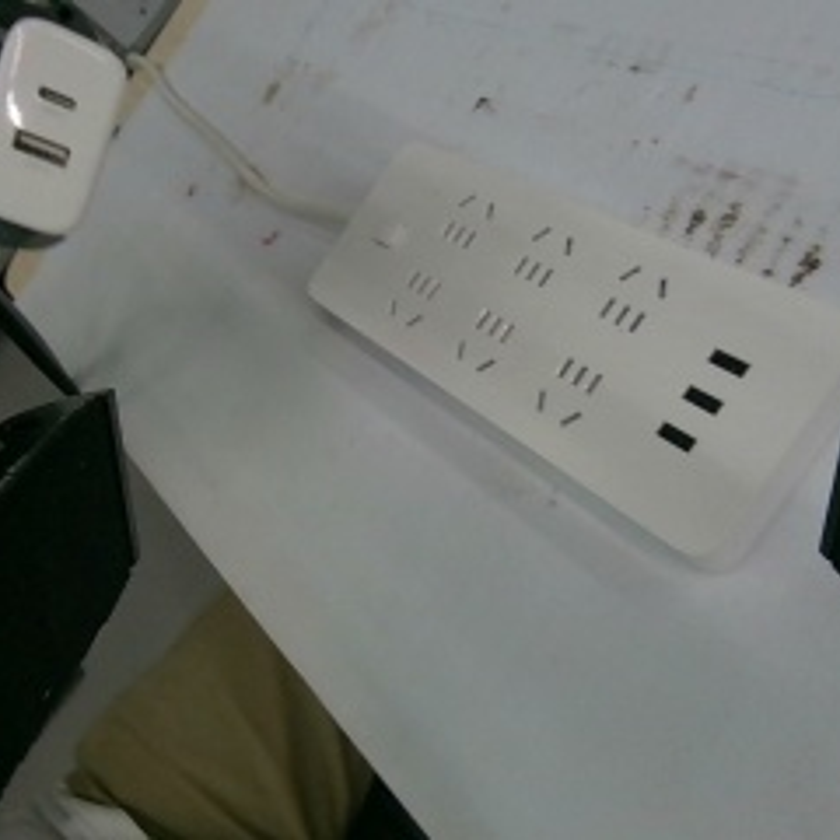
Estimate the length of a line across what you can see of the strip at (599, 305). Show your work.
Actual size ≈ 8.7 cm
Endpoints: (514, 442), (646, 231)
Apparent size = sqrt((646 - 514)^2 + (442 - 231)^2) = 249 px
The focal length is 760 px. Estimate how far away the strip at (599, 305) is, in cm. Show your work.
Distance from the camera = focal length * actual size / apparent size = 760 * 8.7 / 249 = 26.6 cm
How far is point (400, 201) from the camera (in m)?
0.334
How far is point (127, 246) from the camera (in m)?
0.501
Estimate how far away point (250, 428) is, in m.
0.380
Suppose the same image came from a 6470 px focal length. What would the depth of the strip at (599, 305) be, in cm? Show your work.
Distance from the camera = focal length * actual size / apparent size = 6470 * 8.7 / 249 = 226.1 cm
